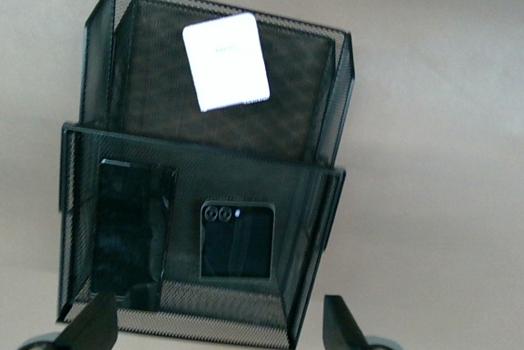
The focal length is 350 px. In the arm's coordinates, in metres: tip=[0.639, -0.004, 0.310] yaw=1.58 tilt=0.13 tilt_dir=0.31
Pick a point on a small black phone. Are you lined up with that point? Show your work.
Small black phone: at (237, 228)
Going straight down, the gripper lands at: (227, 165)
Gap right in the picture ~ 0.010 m
Gap up in the picture ~ -0.033 m
Picture right, in the arm's axes = (cos(yaw), sin(yaw)) = (cos(1.58), sin(1.58)) = (-0.009, 1.000)
Picture up, in the arm's axes = (-sin(yaw), cos(yaw)) = (-1.000, -0.009)
Move = gap right * picture right + gap up * picture up = 0.010 * (-0.009, 1.000) + (-0.033) * (-1.000, -0.009) = (0.033, 0.010) m
New position = tip + move = (0.639, -0.004) + (0.033, 0.010) = (0.672, 0.006) m
Distance to move = sqrt(0.033**2 + 0.010**2) = 0.034 m
Lined up (within 0.02 m)? 0.034 >= 0.02, so no
